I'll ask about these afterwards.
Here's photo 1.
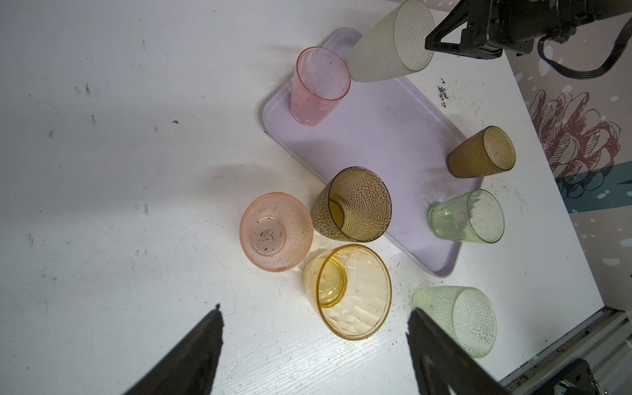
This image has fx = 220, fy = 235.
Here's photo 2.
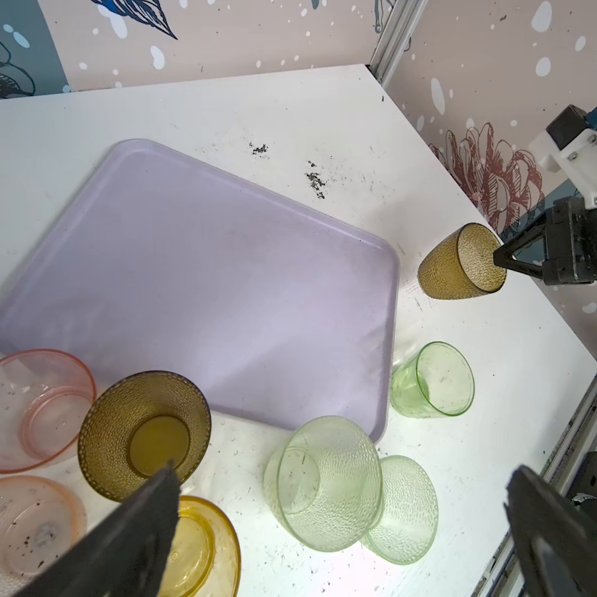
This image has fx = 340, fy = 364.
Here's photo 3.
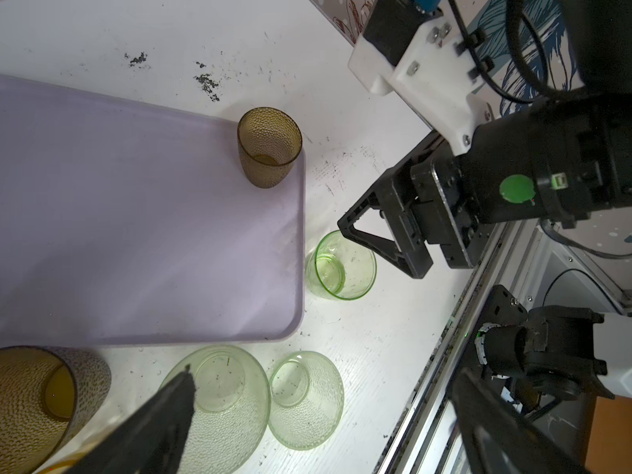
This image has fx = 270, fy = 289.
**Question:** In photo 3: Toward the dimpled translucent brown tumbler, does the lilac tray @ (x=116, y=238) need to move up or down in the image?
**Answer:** Up.

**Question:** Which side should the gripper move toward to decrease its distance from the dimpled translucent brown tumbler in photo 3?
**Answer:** Left.

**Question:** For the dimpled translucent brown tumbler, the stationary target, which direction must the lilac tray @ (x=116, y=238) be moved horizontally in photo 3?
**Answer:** Right.

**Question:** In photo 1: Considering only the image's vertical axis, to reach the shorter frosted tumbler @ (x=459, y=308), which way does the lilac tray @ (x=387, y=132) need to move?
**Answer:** Down.

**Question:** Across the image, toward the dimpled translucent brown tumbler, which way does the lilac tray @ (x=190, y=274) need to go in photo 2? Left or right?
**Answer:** Right.

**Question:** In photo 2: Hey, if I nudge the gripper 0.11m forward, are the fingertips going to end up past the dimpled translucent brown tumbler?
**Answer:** No.

